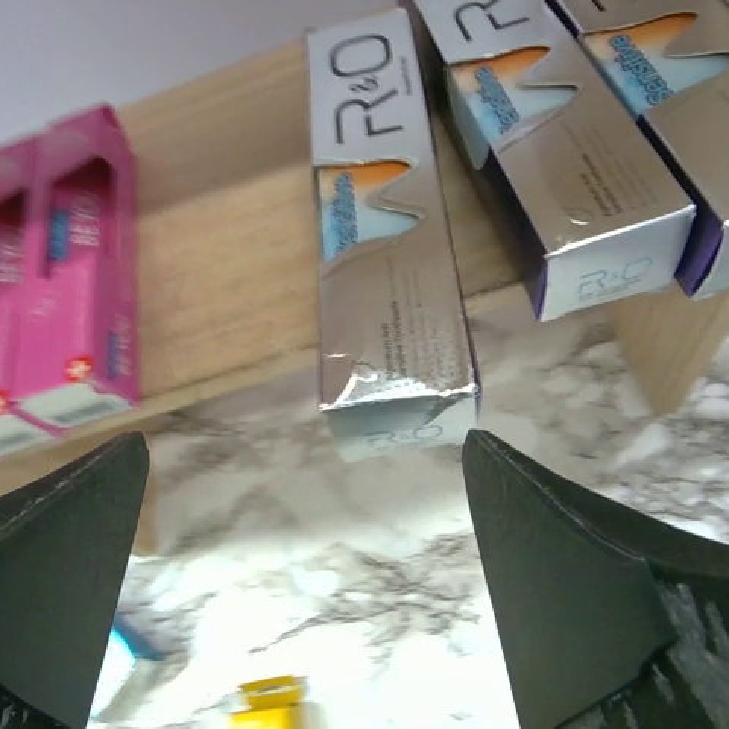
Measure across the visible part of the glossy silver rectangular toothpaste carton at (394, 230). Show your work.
Real size ~ 4.4 cm
Edge pixels: (321, 243), (447, 222)
Size in the image = sqrt((447 - 321)**2 + (243 - 222)**2) = 128 px
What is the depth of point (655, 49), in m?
0.214
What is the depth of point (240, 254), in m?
0.274
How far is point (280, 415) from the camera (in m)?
0.476
